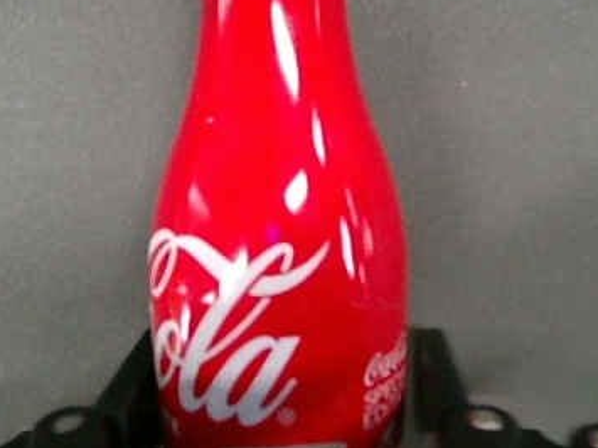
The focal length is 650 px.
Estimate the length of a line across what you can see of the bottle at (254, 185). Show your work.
Actual size ≈ 4.3 cm
Opposite edges: (162, 185), (393, 185)
Size in the image = 393 − 162 = 231 px
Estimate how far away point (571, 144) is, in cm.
16.0
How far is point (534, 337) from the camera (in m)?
0.17
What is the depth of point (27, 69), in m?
0.15
